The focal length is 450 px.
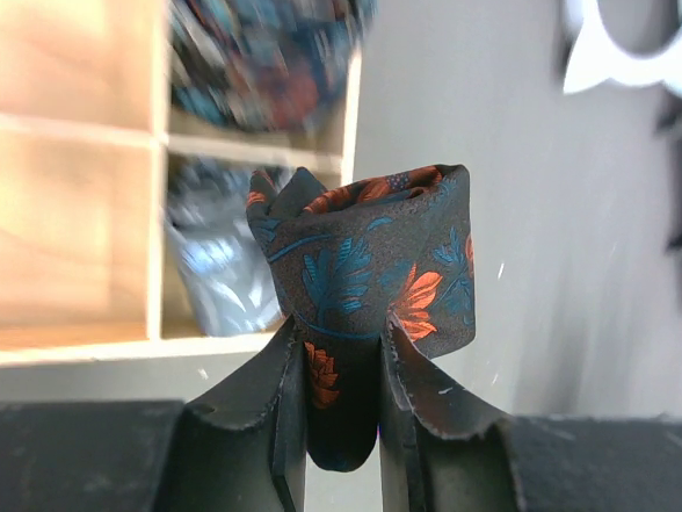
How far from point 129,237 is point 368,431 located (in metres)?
0.212

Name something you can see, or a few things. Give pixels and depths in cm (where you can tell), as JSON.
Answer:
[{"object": "grey tie", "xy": [210, 269]}, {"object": "rolled tie", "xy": [364, 258]}, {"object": "tray", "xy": [80, 347], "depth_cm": 23.2}, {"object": "headphones", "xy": [615, 69], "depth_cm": 42.2}]

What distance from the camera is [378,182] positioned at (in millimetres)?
142

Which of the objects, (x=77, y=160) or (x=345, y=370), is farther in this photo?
(x=77, y=160)

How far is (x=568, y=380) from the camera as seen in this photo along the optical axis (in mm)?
491

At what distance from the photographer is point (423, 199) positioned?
0.123 metres

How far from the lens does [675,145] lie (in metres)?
0.527

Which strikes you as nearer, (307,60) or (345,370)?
(345,370)

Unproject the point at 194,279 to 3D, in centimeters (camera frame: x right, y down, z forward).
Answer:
(-7.5, 1.2, 23.1)

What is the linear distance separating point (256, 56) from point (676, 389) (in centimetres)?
67.7

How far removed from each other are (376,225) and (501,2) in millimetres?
371

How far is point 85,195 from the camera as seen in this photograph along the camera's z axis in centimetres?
26.2

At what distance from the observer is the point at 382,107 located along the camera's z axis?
348 millimetres

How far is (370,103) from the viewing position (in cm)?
34.3

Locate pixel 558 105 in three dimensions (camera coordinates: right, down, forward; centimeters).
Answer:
(20.9, -14.5, 43.4)

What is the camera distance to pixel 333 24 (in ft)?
0.803

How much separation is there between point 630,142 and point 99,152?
51.2cm

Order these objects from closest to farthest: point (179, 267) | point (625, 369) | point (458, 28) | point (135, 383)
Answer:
point (179, 267)
point (135, 383)
point (458, 28)
point (625, 369)
